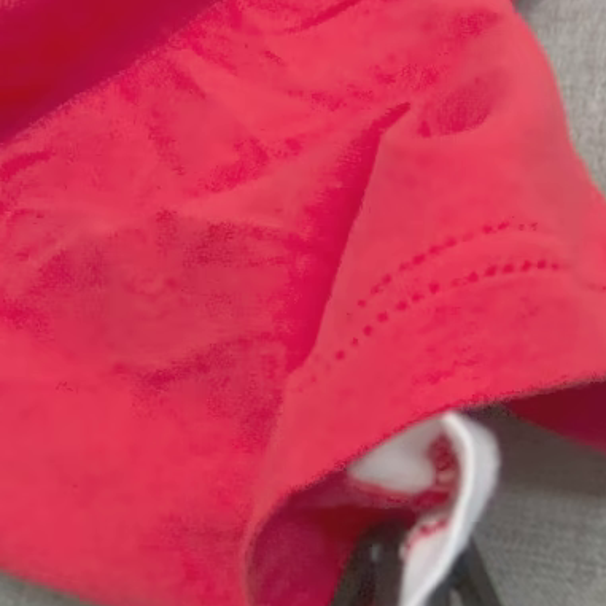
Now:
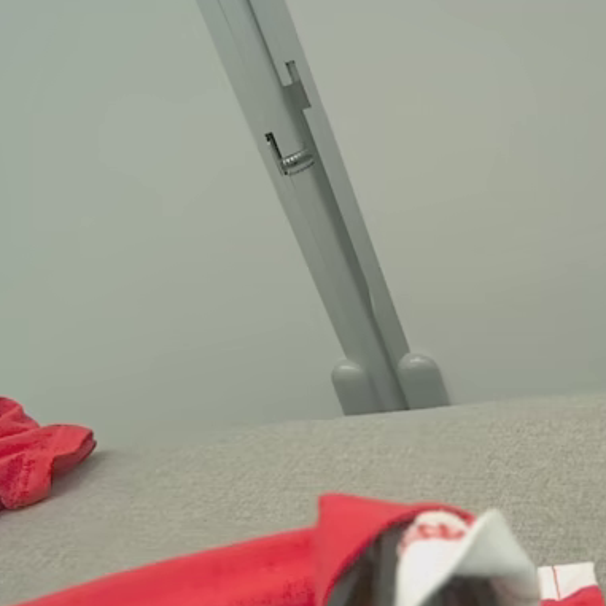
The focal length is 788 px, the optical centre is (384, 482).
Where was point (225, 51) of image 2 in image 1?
out of view
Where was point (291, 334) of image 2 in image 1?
out of view
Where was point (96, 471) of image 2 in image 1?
out of view
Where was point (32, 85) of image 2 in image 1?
out of view
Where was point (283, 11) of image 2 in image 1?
out of view
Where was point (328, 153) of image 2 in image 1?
out of view
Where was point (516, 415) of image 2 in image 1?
out of view
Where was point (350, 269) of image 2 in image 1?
out of view
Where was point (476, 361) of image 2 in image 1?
out of view
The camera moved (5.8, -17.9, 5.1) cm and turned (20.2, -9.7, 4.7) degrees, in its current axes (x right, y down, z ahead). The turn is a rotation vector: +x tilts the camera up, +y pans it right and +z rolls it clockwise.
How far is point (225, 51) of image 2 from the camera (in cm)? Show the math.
Same point in image 1: out of view, so can't triangulate
Depth ≈ 57.9 cm
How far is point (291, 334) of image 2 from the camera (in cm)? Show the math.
Same point in image 1: out of view, so can't triangulate
Depth ≈ 72.2 cm
